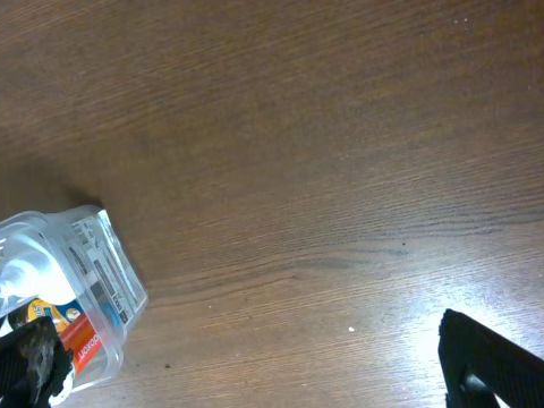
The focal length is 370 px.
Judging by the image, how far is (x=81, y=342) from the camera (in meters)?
0.245

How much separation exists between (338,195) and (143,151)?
174 mm

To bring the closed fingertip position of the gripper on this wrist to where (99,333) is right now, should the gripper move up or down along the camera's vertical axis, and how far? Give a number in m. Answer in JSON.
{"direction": "down", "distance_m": 0.056}

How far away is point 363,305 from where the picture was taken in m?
0.340

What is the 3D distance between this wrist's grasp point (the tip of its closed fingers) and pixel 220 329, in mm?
271

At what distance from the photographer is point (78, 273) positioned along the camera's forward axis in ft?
0.798

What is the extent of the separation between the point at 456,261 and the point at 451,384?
0.880ft

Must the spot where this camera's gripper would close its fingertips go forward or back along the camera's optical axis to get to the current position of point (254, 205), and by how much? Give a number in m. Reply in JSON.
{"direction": "forward", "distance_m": 0.229}

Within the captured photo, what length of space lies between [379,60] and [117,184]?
0.803 feet

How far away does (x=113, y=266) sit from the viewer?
295 millimetres

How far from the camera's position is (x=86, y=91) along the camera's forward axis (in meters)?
0.306

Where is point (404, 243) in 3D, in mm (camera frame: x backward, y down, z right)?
(-328, 34, 112)

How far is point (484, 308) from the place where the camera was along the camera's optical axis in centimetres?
33.8

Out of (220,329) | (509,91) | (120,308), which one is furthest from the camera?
(220,329)

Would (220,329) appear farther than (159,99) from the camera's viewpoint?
Yes

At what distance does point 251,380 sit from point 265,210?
0.171 metres

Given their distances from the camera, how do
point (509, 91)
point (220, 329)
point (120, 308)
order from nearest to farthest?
point (120, 308), point (509, 91), point (220, 329)

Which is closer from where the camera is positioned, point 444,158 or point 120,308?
point 120,308

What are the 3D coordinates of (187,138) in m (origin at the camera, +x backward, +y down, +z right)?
(-0.313, -0.056, -0.074)

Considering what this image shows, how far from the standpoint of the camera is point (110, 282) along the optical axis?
278mm

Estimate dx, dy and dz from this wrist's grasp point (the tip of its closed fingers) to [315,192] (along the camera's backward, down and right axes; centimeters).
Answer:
(-22.6, -4.5, 4.6)

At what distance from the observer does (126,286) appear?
30.4 centimetres

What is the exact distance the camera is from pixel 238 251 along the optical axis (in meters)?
0.332

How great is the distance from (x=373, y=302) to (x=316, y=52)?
0.220 metres

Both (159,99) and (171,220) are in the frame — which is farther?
(171,220)

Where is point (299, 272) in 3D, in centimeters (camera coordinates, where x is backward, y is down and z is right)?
(-33.5, 6.2, 2.4)

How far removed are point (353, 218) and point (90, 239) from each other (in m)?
0.217
